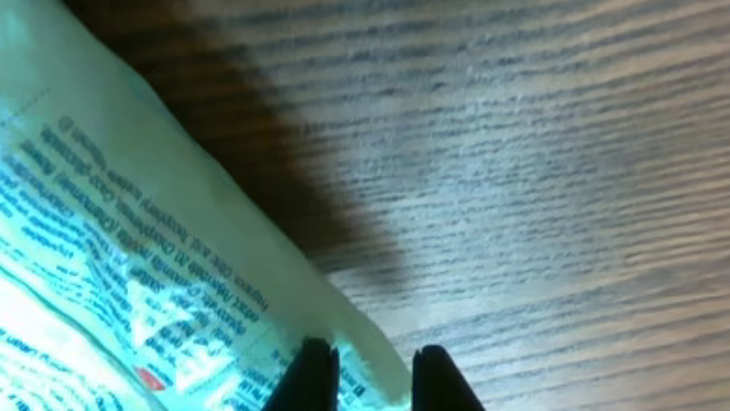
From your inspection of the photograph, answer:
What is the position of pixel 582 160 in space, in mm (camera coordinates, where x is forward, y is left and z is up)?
(103, -38, 8)

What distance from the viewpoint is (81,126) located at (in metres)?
0.09

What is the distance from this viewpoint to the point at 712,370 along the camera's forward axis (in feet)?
0.48

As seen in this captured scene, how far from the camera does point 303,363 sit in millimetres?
85

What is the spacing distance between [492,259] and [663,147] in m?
0.04

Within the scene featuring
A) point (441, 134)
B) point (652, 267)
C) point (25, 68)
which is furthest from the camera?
point (652, 267)

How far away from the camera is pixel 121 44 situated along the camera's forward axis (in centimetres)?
8.9

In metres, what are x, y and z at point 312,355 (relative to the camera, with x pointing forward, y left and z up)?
(0.087, 0.007, -0.021)

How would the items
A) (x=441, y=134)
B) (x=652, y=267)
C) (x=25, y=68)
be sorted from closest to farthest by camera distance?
(x=25, y=68), (x=441, y=134), (x=652, y=267)

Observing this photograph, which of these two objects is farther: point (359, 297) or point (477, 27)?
point (359, 297)

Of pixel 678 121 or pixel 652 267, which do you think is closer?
pixel 678 121

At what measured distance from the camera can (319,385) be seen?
0.08m

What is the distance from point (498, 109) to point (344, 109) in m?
0.03

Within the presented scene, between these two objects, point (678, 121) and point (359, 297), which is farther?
point (359, 297)

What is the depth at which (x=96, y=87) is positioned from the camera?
0.279 feet

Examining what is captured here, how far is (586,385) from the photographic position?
5.98 inches

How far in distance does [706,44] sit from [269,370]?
0.09 meters

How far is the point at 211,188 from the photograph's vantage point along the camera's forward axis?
0.10m

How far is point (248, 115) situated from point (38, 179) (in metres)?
0.03

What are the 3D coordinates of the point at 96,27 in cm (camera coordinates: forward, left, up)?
(8.7, 3.9, 2.6)

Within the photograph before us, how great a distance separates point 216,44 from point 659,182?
0.260ft

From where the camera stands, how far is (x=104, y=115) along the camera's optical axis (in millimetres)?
86

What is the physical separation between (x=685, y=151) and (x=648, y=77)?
0.059 ft
